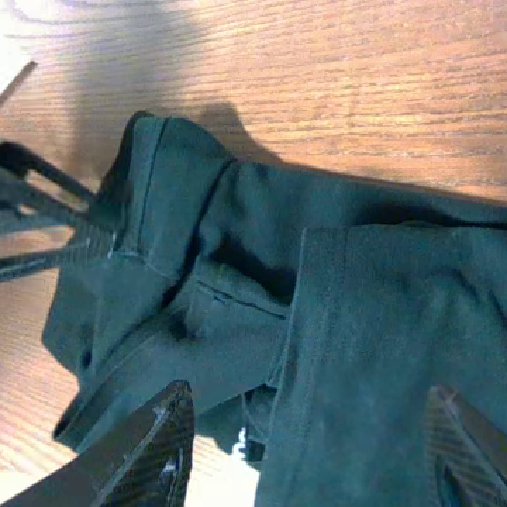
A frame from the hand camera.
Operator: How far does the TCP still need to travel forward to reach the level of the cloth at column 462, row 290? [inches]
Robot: 4.6 inches.
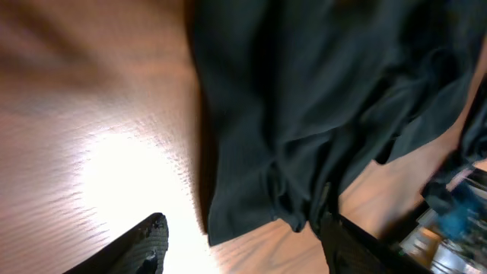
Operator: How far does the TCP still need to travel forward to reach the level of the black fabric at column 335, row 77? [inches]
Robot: 5.3 inches.
